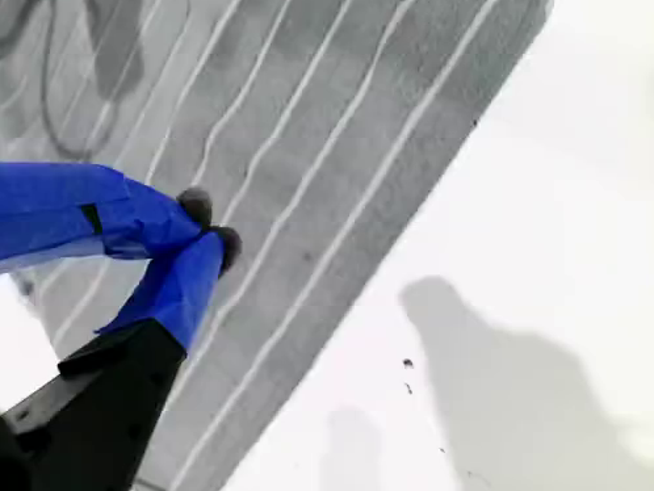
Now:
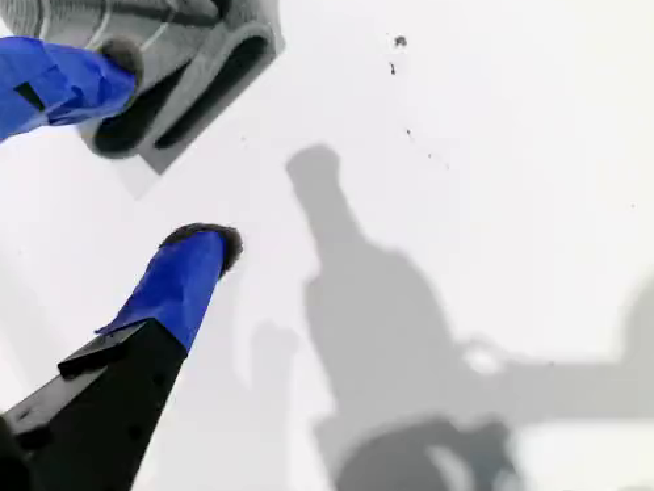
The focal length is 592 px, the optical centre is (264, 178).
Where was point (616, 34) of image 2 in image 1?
[610, 355]
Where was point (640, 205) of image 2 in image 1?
out of view
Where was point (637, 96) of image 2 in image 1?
[647, 411]
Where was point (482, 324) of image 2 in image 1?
out of view
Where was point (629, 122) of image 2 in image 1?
[649, 436]
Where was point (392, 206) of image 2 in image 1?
out of view
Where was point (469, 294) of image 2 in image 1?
out of view
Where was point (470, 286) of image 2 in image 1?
out of view
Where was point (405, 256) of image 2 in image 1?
out of view
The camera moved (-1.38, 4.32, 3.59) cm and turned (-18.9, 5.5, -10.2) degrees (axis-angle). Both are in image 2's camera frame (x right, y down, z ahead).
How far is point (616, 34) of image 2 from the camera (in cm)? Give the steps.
In image 1: (610, 355)
Lens distortion: small
With the camera's turn undone = (610, 355) rotated by (18.9, -5.5, 10.2) degrees = (505, 200)
Disparity in y = 200 - 34 = 166 px
Pixels from centre = 200 - 178 = 22 px
Depth = (focal length * move down - pixels from centre * move ahead) / disparity = (592 * 4.32 - 22 * 3.59) / 166 = (2557.44 - 78.98) / 166 = 2478.46 / 166 = 14.9 cm
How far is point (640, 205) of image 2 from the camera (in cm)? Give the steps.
In image 1: out of view, so can't triangulate
Depth by eye ≈ 15.3 cm
